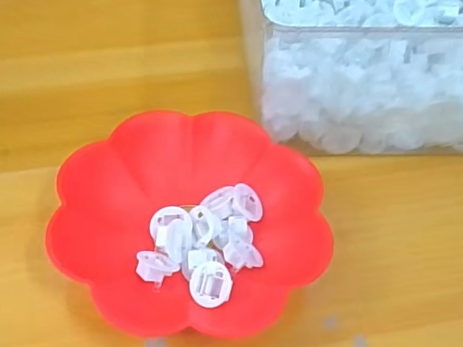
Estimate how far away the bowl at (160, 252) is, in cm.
38.9
